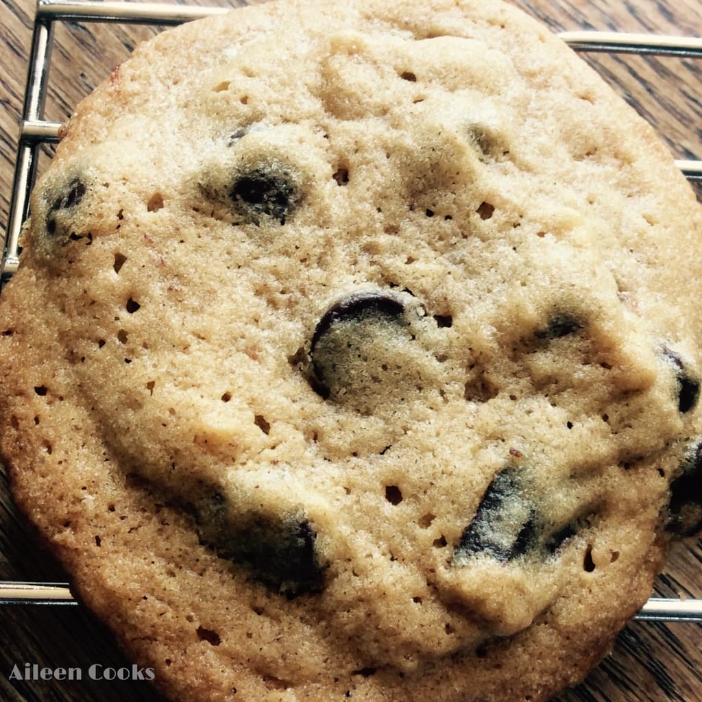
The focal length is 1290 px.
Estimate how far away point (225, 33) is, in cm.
15.2
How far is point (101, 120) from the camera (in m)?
0.150
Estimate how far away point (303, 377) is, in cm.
14.0
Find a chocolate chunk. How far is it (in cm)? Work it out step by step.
Position in the image: (262, 545)
Opposite edges: (189, 505), (323, 577)
Apparent span = sqrt((323 - 189)**2 + (577 - 505)**2) = 152 px
Actual span ~ 1.6 cm
Distance = focal length * actual span / apparent span = 1290 * 1.6 / 152 = 13.6 cm
